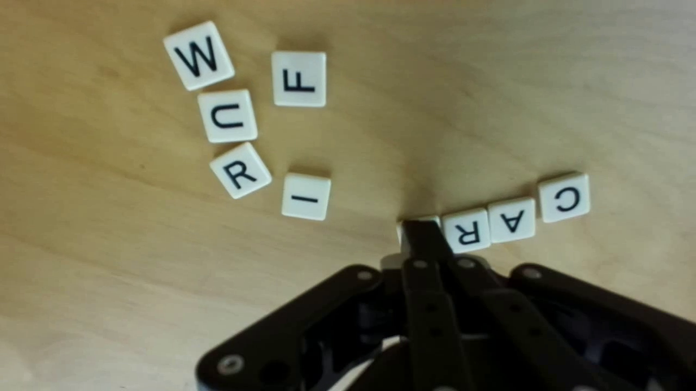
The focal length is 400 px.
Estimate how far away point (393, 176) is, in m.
0.164
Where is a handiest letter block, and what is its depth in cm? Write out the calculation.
Pixel: (228, 117)
Edge pixels: (202, 119), (253, 113)
Size in the image = sqrt((253 - 202)^2 + (119 - 113)^2) = 51 px
True size: about 1.9 cm
Depth = focal length * true size / size in the image = 400 * 1.9 / 51 = 14.9 cm
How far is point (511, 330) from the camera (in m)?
0.089
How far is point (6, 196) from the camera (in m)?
0.170
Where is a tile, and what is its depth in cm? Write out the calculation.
Pixel: (240, 170)
Edge pixels: (228, 151), (254, 191)
Size in the image = sqrt((254 - 228)^2 + (191 - 151)^2) = 48 px
True size: about 1.9 cm
Depth = focal length * true size / size in the image = 400 * 1.9 / 48 = 15.8 cm
